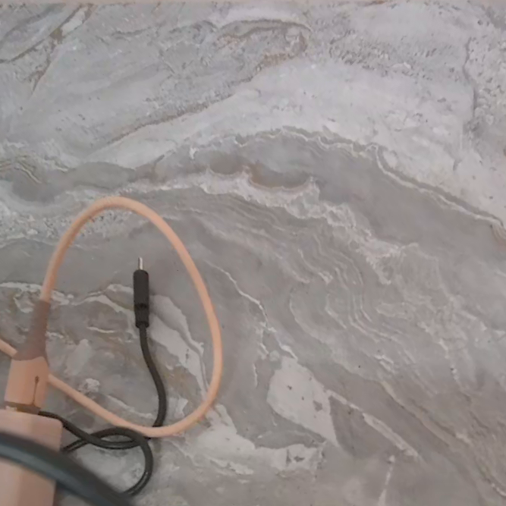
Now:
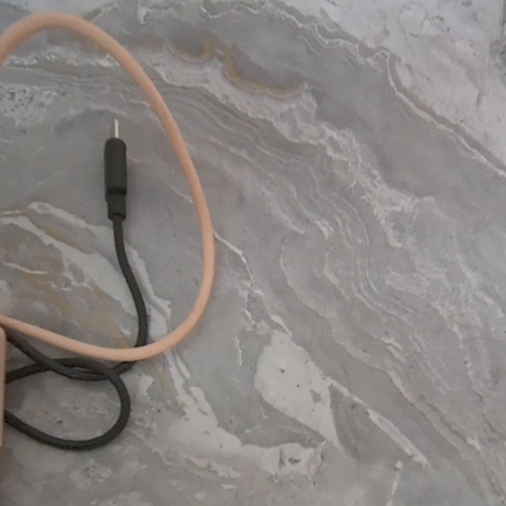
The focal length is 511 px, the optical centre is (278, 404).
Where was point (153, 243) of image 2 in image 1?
[193, 303]
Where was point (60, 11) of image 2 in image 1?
[138, 160]
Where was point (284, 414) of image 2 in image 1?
[291, 421]
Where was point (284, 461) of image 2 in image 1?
[291, 459]
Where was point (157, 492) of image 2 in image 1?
[186, 488]
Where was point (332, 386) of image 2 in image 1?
[332, 397]
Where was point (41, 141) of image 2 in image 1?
[119, 244]
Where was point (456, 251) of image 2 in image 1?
[439, 281]
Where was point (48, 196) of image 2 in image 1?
[121, 279]
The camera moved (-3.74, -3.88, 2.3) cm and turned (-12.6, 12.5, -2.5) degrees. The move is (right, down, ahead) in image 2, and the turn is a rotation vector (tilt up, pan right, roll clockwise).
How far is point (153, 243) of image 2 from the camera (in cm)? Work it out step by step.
Same point in image 1: (193, 303)
Lens distortion: small, but non-square pixels can throw off triangulation
Estimated depth ~ 16.7 cm
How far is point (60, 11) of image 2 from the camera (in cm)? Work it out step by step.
Same point in image 1: (138, 160)
Lens distortion: small, but non-square pixels can throw off triangulation
Estimated depth ~ 18.1 cm
